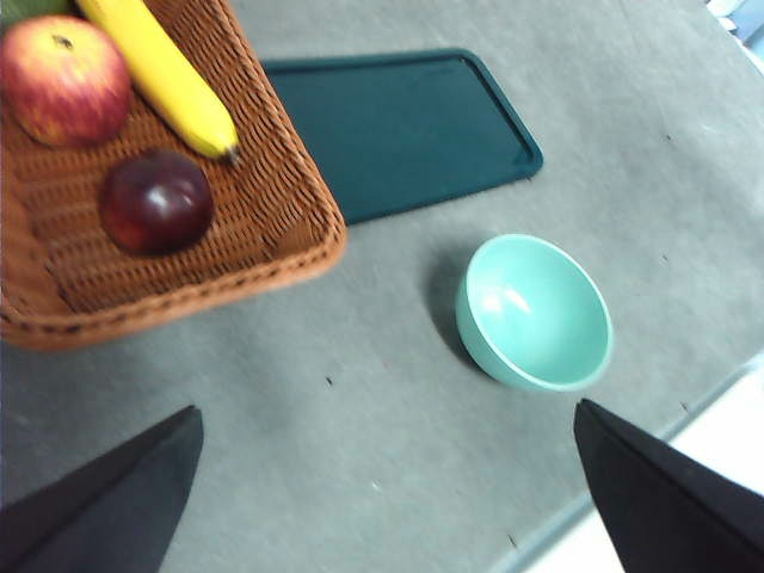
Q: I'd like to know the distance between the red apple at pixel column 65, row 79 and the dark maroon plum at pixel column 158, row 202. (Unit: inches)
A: 3.5 inches.
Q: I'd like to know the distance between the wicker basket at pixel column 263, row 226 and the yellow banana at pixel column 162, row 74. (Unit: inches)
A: 4.6 inches.
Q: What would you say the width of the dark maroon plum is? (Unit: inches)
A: 2.5 inches.
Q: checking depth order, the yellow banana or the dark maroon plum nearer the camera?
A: The dark maroon plum.
